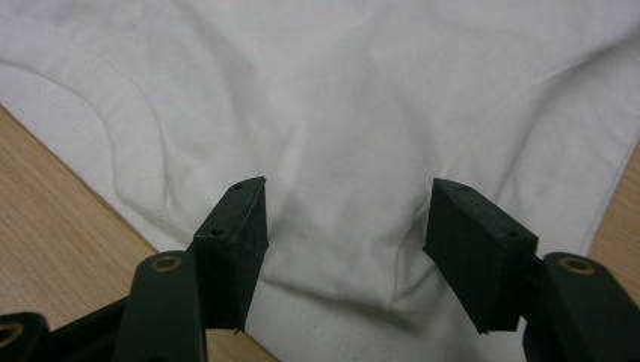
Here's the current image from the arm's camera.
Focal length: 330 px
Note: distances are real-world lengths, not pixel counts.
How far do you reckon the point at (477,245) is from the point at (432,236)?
about 0.022 m
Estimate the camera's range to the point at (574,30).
about 0.163 m
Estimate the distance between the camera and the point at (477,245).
about 0.072 m
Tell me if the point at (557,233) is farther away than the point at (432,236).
yes
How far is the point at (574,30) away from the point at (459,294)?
about 0.162 m
